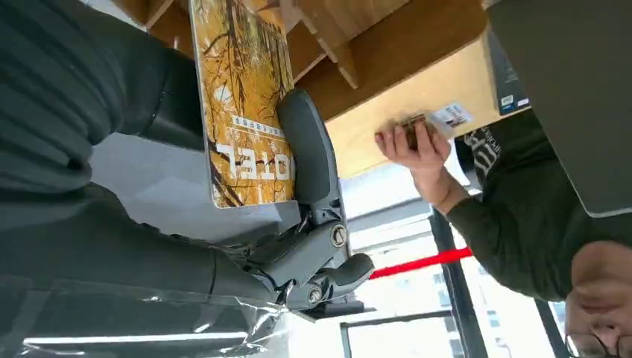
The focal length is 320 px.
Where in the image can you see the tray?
(358, 45)

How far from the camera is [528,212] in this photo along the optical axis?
0.66 m

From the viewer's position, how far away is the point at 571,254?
1.945 feet

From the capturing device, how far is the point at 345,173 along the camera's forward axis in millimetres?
698

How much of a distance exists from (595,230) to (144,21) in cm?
74.2

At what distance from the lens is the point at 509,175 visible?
2.390ft

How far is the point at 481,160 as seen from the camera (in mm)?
819

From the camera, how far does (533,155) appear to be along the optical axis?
0.70 meters

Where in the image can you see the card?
[241,98]

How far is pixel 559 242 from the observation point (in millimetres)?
610

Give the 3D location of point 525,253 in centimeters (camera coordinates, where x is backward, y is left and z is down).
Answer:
(-65.9, -43.0, 15.0)

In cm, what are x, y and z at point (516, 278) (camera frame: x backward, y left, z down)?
(-67.8, -42.5, 20.6)

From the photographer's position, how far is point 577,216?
23.34 inches
